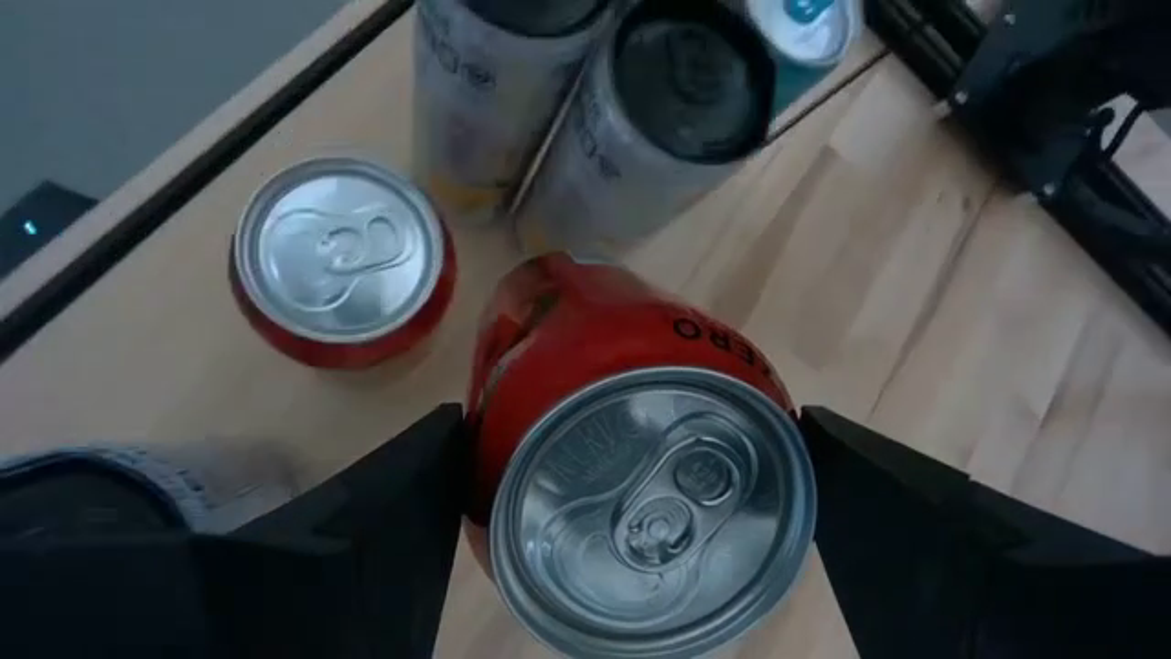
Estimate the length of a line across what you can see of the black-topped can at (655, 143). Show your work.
Physical size ≈ 5.3 cm
Endpoints: (573, 102), (725, 178)
Apparent size = sqrt((725 - 573)^2 + (178 - 102)^2) = 170 px
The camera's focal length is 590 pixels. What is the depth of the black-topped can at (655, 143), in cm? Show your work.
Distance = focal length * physical size / apparent size = 590 * 5.3 / 170 = 18.4 cm
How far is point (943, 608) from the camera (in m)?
0.069
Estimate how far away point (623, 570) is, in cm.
9.8
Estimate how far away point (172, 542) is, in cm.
3.5
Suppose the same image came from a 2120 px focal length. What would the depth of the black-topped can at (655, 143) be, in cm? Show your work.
Distance = focal length * physical size / apparent size = 2120 * 5.3 / 170 = 66.1 cm
